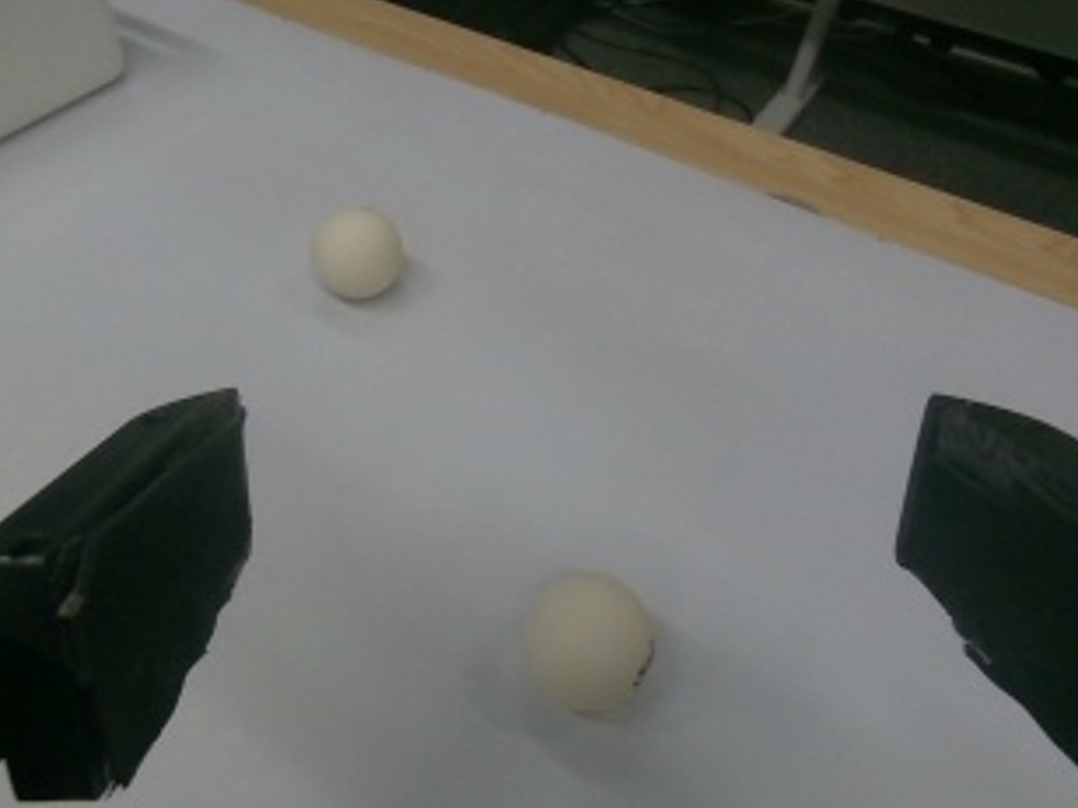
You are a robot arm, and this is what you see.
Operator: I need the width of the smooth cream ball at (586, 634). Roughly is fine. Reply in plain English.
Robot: The width of the smooth cream ball at (586, 634) is 4 centimetres.
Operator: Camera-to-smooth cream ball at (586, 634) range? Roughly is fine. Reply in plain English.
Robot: Measured from the camera, the smooth cream ball at (586, 634) is 21 centimetres away.
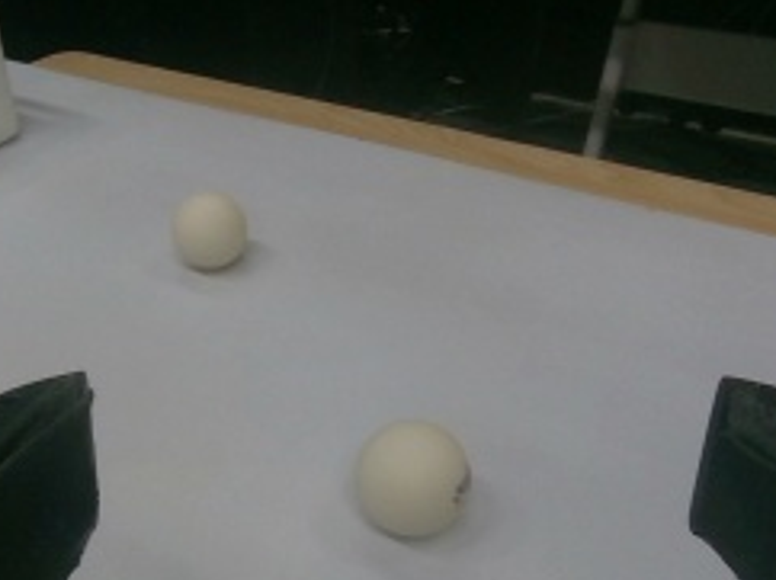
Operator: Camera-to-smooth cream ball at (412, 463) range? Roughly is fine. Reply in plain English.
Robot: Measured from the camera, the smooth cream ball at (412, 463) is 23 centimetres away.
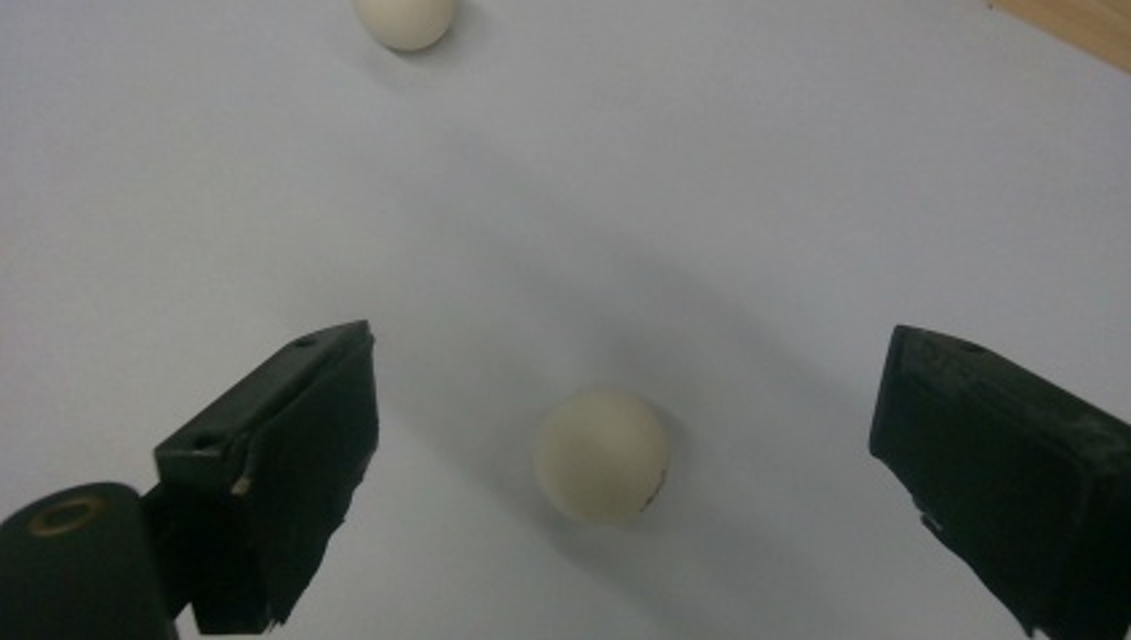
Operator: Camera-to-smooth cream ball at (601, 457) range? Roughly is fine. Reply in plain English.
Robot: Measured from the camera, the smooth cream ball at (601, 457) is 16 centimetres away.
